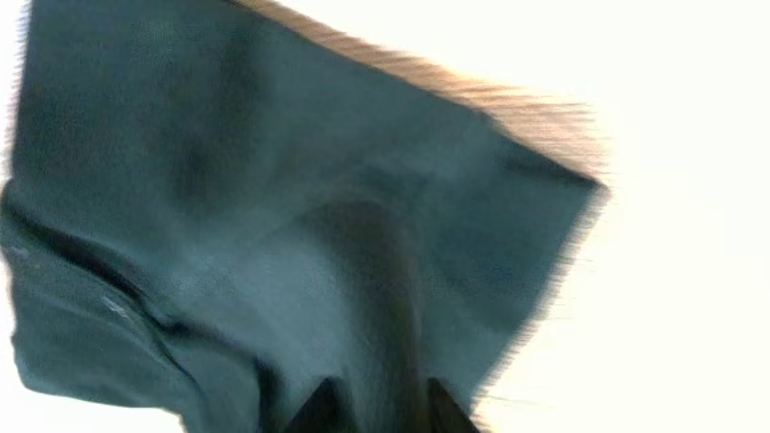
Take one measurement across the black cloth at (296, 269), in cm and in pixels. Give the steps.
Physical size ≈ 22.9 cm
Endpoints: (15, 144), (496, 359)
Size in the image = √((496 - 15)² + (359 - 144)²) = 527 px
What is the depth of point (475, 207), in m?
0.150
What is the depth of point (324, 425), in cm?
6.8
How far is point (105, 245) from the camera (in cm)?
19.2
